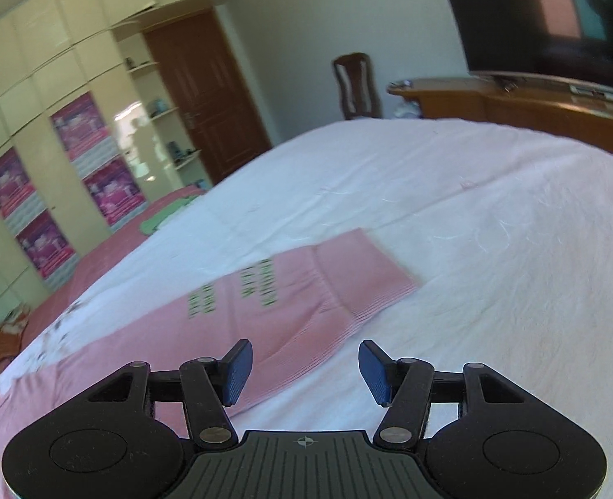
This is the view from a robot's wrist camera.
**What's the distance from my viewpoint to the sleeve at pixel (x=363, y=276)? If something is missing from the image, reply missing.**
8.4 inches

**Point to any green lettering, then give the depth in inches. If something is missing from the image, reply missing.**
(x=265, y=288), 9.5 inches

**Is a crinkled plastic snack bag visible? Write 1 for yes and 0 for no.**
0

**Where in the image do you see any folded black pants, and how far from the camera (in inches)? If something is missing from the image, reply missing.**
missing

